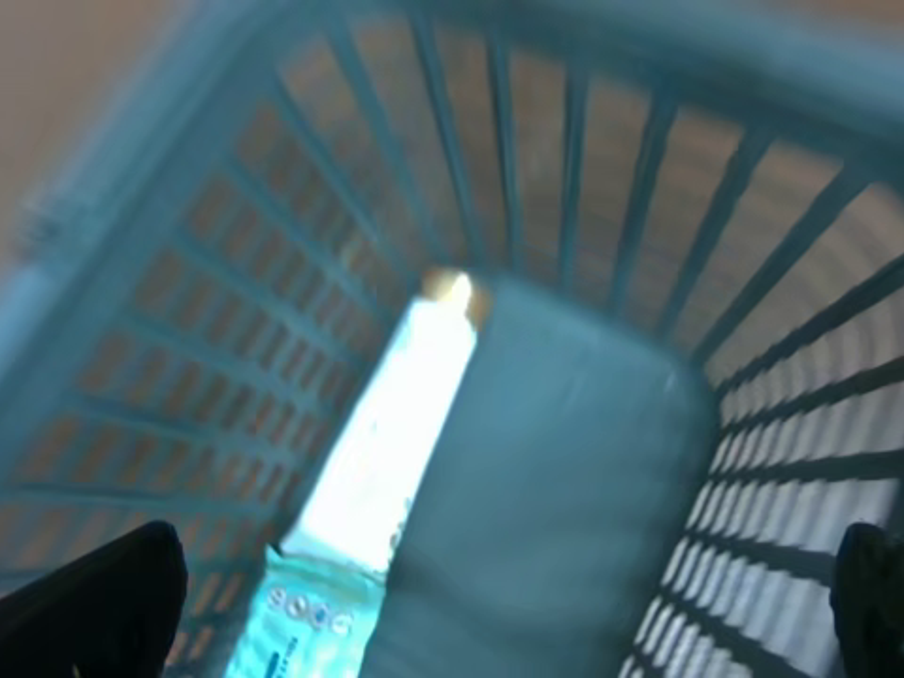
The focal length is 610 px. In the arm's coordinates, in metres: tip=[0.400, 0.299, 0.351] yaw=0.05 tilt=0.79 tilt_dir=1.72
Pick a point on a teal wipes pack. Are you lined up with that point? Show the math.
Teal wipes pack: at (315, 605)
Going straight down, the gripper lands at: (542, 554)
Gap right in the picture ≈ -0.147 m
Gap up in the picture ≈ -0.034 m
Picture right, in the arm's axes = (cos(yaw), sin(yaw)) = (cos(0.05), sin(0.05)) = (0.999, 0.050)
Picture up, in the arm's axes = (-sin(yaw), cos(yaw)) = (-0.050, 0.999)
Move = gap right · picture right + gap up · picture up = -0.147 · (0.999, 0.050) + (-0.034) · (-0.050, 0.999) = (-0.145, -0.041) m
New position = tip + move = (0.400, 0.299) + (-0.145, -0.041) = (0.255, 0.258) m
Distance to move = √((-0.145)² + (-0.041)²) = 0.151 m
Lined up (within 0.02 m)? 0.151 ≥ 0.02, so no
